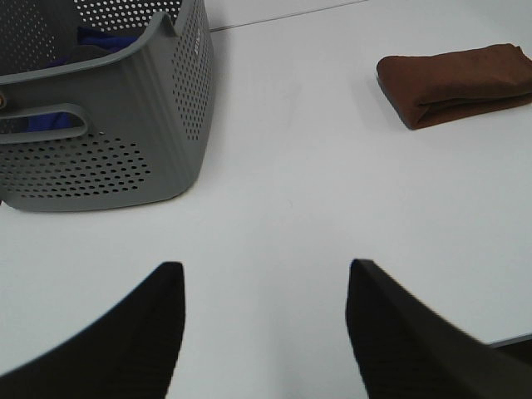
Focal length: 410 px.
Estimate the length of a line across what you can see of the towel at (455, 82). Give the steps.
Physical span ~ 8.8 cm
Opposite edges: (452, 52), (459, 119)
Apparent span = sqrt((459 - 452)**2 + (119 - 52)**2) = 67 px
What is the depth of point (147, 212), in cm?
46.5
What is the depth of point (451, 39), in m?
0.603
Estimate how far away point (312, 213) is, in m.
0.438
